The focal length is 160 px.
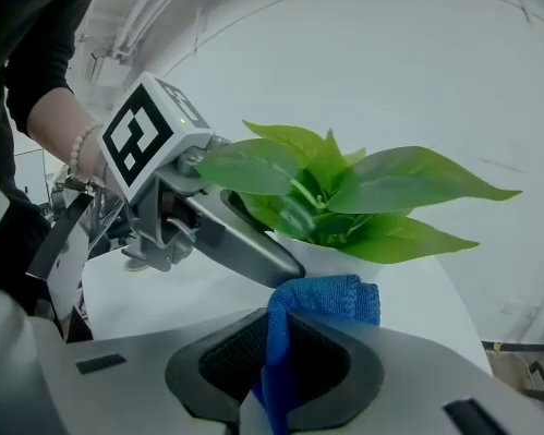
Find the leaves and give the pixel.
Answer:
[342,195]

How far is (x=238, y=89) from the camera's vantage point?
958mm

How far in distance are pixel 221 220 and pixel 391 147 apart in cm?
80.4

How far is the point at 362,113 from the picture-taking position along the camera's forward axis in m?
0.63

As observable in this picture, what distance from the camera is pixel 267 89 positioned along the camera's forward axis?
2.784ft

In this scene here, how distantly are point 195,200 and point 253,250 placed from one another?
0.170ft

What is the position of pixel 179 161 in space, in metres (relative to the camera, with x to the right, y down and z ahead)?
(-0.066, -0.040, 0.109)

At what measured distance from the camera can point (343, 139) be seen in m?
0.71

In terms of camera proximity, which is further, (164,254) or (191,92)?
(191,92)

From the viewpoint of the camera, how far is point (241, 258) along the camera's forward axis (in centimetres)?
11.3

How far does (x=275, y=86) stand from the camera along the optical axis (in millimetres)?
819

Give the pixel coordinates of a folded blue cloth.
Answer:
[317,303]

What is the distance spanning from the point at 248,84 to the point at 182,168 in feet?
3.76

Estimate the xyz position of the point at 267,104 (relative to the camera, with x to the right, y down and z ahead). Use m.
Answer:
(-0.033, -0.666, 0.875)

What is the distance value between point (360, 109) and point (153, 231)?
0.87 meters

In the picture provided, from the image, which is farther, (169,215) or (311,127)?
(311,127)

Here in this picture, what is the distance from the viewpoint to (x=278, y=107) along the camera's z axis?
33.26 inches

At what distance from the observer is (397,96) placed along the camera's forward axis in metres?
0.52

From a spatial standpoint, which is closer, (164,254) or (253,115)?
(164,254)
